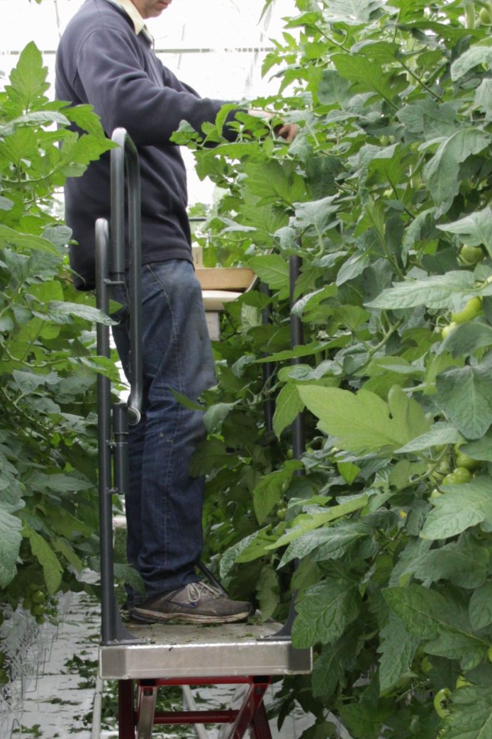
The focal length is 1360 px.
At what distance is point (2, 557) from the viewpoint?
201 cm

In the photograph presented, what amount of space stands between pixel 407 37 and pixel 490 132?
0.43 m

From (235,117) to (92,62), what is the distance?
38 cm

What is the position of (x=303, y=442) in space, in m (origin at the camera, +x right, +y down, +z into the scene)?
(0.12, 0.15, 2.89)

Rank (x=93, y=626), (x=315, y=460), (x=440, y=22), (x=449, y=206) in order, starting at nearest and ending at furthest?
1. (x=449, y=206)
2. (x=440, y=22)
3. (x=315, y=460)
4. (x=93, y=626)

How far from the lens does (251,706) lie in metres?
2.84

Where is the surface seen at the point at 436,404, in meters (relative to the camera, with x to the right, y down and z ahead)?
(0.24, 0.04, 1.68)

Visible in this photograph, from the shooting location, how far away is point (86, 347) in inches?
110

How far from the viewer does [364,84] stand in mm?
2097

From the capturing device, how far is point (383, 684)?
1783 mm

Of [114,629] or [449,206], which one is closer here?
[449,206]

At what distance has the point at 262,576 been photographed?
2.94 meters

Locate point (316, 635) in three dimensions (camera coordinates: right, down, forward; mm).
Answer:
(112, 425, 2153)

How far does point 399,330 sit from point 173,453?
94cm

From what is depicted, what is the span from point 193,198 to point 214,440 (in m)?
13.2

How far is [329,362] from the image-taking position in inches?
96.6

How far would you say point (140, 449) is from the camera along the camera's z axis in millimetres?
2981

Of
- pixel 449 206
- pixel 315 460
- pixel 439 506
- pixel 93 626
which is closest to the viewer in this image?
pixel 439 506

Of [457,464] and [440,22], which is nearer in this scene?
[457,464]

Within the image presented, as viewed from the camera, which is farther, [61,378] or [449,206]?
[61,378]

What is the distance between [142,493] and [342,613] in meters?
0.87

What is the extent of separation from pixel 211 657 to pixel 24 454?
21.8 inches

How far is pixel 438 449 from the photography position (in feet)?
5.76
